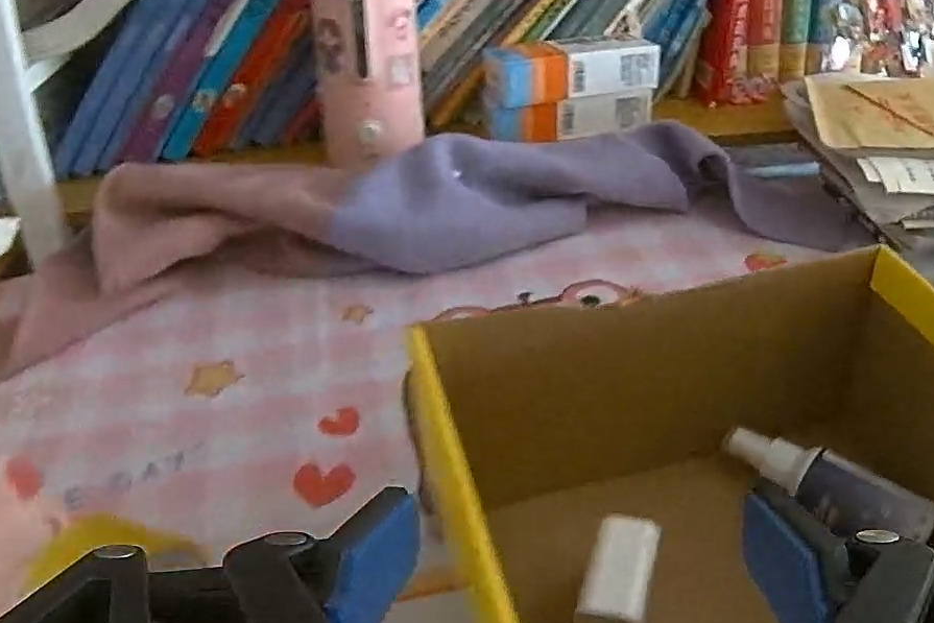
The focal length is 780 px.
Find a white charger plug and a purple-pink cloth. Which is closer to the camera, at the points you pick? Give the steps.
White charger plug: at (618, 585), depth ~ 30.0 cm
Purple-pink cloth: at (456, 199), depth ~ 55.4 cm
Comparison: 30.0 < 55.4
Closer: white charger plug
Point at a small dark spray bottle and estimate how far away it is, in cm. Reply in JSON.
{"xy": [832, 481], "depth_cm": 36.7}
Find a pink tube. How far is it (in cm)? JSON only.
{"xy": [367, 64], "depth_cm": 56.0}
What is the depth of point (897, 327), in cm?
37.6
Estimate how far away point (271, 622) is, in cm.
7.5
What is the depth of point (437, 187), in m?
0.55
